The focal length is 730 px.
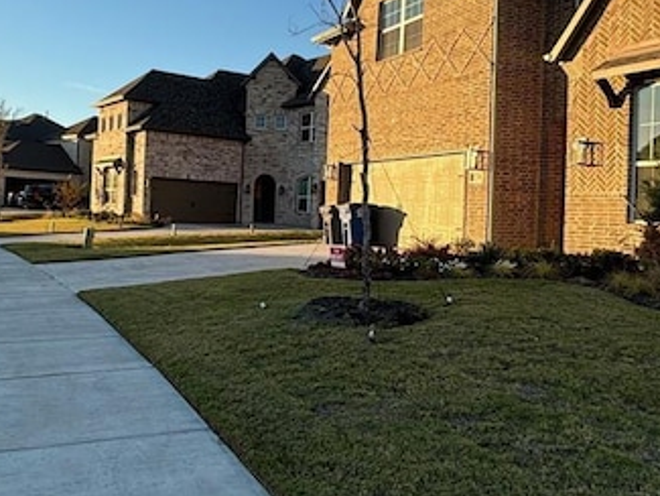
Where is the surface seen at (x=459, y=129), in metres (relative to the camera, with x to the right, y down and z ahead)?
(2.85, -2.65, 16.30)

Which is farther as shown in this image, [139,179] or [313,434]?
[139,179]

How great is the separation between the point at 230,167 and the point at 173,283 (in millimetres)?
25435

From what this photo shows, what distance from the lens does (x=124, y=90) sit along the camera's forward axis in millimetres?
36814

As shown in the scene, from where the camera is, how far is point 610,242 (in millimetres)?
13065

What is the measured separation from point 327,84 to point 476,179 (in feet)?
37.4

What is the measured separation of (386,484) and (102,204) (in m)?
37.0

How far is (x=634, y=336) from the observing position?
23.9 feet

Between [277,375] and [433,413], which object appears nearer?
[433,413]

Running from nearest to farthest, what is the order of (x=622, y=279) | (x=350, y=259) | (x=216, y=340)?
(x=216, y=340), (x=622, y=279), (x=350, y=259)

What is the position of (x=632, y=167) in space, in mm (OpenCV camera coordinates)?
(5054, -1375, 12686)

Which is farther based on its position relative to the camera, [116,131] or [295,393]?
[116,131]

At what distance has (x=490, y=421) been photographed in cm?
524

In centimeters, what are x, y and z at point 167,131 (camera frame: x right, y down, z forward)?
(-803, -578, 3506)

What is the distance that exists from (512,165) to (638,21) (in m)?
3.93

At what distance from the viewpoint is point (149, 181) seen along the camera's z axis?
34906 mm

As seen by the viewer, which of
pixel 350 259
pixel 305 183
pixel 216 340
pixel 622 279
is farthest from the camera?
pixel 305 183

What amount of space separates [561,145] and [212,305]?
30.8 ft

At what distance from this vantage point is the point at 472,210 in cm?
1586

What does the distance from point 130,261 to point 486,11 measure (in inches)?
393

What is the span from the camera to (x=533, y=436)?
4.96 metres

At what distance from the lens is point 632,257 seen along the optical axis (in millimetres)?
11646

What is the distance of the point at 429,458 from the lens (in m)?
4.64
